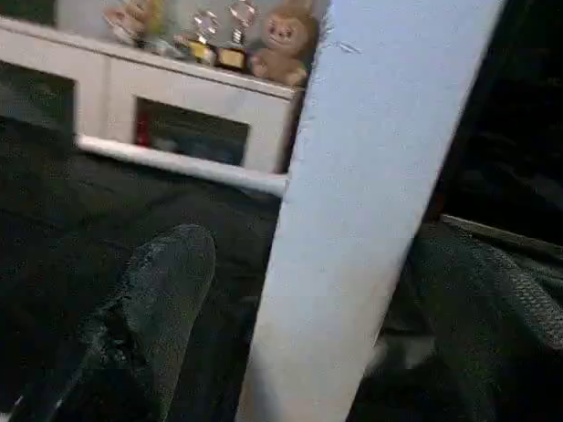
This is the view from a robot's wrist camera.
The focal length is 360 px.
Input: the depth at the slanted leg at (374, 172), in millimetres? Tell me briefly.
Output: The z-distance from the camera to the slanted leg at (374, 172) is 87 mm.
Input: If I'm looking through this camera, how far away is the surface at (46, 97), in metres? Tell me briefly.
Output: The surface at (46, 97) sits 0.674 m from the camera.
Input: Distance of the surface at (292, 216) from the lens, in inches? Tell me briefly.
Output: The surface at (292, 216) lies at roughly 3.6 in from the camera.
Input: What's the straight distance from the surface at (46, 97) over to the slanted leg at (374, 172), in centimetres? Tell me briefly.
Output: The Euclidean distance from the surface at (46, 97) to the slanted leg at (374, 172) measures 77.7 cm.
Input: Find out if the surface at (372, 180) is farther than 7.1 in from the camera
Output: No
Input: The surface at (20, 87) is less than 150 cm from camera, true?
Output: Yes
